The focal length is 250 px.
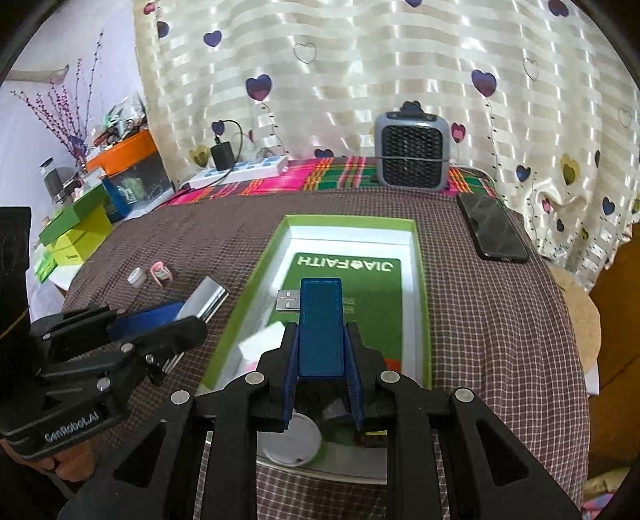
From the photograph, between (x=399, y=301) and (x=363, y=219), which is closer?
(x=399, y=301)

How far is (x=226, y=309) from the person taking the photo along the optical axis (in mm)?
237

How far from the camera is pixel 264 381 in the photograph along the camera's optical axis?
7.6 cm

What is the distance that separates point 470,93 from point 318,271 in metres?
0.498

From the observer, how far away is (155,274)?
0.918 feet

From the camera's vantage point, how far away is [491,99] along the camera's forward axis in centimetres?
32.8

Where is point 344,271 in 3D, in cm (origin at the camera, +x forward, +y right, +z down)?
(25.0, 2.6, 0.3)

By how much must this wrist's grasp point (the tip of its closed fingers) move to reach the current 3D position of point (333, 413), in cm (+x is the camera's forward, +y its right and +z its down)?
(-0.2, 0.8, 4.9)

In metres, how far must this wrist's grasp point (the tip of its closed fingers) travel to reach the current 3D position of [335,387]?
0.039

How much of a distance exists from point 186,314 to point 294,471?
123 millimetres

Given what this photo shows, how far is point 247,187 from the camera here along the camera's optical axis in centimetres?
48.7

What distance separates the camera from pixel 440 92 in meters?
0.360

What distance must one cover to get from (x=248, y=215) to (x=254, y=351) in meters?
0.265

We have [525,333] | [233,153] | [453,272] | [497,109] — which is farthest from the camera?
[233,153]

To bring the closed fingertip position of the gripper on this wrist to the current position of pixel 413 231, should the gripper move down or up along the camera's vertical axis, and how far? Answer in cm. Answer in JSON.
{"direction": "up", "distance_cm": 7.5}

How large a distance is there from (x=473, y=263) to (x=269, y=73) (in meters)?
0.527

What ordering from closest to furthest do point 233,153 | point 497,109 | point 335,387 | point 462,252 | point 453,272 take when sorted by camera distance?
point 335,387 < point 453,272 < point 462,252 < point 497,109 < point 233,153

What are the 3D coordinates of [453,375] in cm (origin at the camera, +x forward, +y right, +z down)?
(15.4, 10.2, 8.1)

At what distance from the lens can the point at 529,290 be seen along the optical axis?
0.190m

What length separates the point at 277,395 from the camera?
0.073 metres

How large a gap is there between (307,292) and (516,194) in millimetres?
611

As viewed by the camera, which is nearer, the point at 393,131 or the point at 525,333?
the point at 525,333

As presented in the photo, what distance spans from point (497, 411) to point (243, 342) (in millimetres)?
200

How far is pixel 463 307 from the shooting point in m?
0.198

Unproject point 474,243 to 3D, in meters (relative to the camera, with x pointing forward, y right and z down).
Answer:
(0.259, 0.191, -0.031)

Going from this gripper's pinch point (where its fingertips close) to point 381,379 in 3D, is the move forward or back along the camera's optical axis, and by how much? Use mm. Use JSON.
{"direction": "back", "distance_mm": 53}

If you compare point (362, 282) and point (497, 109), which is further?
point (497, 109)
